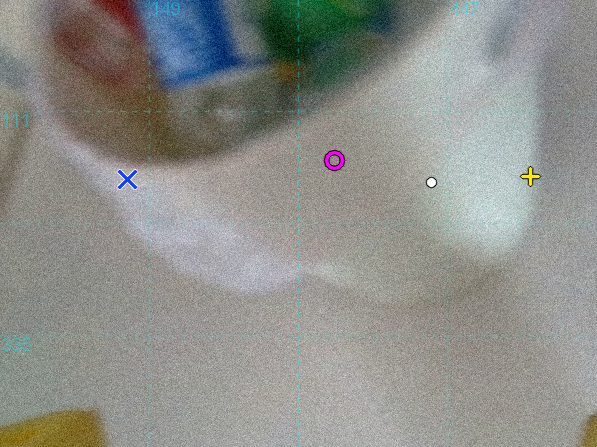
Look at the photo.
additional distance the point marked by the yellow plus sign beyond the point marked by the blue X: 132 mm.
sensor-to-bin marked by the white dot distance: 247 mm.
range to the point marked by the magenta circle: 208 mm.
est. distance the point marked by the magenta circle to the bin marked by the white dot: 63 mm.
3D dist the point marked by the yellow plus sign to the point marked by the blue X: 270 mm.
